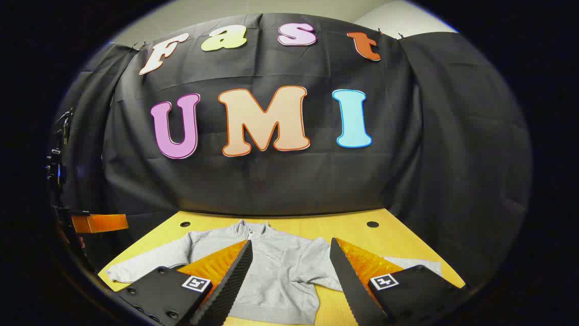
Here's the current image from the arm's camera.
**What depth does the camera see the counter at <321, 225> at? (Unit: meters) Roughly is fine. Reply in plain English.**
The counter at <321, 225> appears at a camera distance of 0.63 m.

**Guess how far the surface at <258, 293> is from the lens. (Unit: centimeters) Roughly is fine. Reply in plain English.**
The z-distance from the camera to the surface at <258, 293> is 27 cm.

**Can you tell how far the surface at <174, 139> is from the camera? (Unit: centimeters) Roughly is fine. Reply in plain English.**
The depth of the surface at <174, 139> is 59 cm.

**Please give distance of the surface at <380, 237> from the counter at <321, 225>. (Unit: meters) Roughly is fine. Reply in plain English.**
distance from the surface at <380, 237> to the counter at <321, 225> is roughly 0.26 m

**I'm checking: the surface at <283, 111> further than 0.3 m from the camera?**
Yes

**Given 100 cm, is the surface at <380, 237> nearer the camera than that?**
Yes

